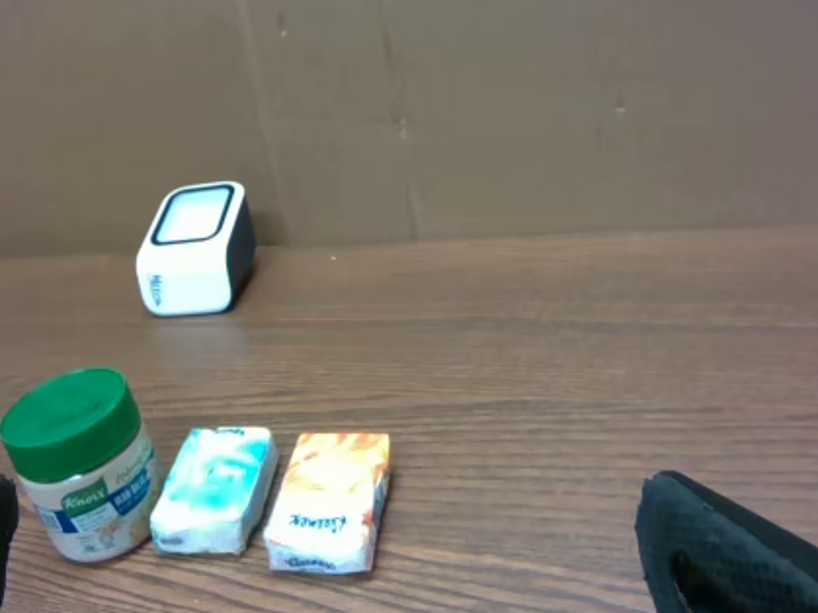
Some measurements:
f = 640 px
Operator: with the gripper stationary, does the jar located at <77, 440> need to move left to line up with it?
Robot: no
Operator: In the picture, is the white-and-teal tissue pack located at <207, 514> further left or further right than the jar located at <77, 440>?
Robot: right
